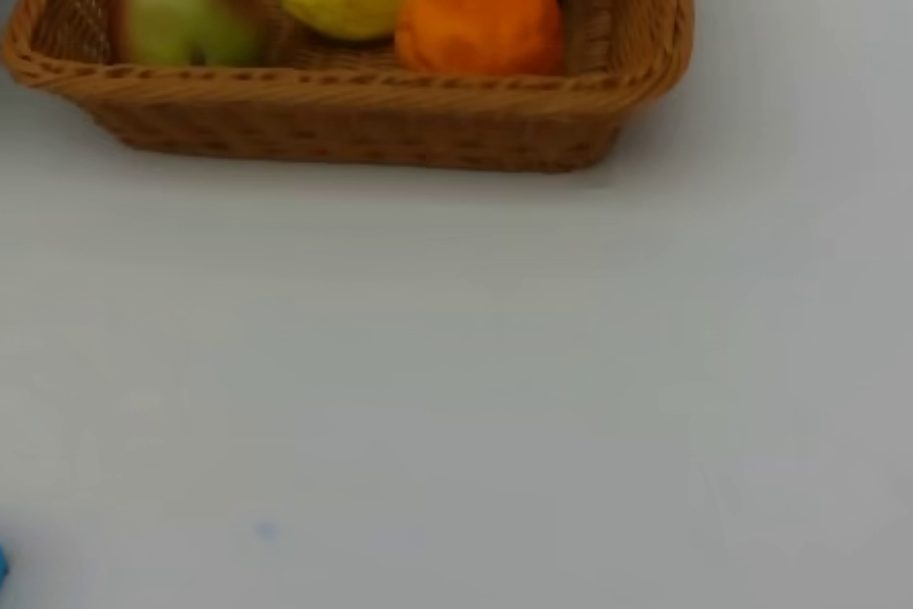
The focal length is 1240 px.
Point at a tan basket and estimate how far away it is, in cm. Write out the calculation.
Pixel: (367, 118)
Edge pixels: (17, 4), (694, 12)
Size in the image = sqrt((694 - 17)**2 + (12 - 4)**2) = 677 px
Actual size ~ 29.4 cm
Distance = focal length * actual size / size in the image = 1240 * 29.4 / 677 = 53.8 cm
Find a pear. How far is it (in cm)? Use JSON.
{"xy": [190, 7], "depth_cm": 52.8}
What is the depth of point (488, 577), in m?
0.416
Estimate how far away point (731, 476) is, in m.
0.439
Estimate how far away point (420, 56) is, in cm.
53.3
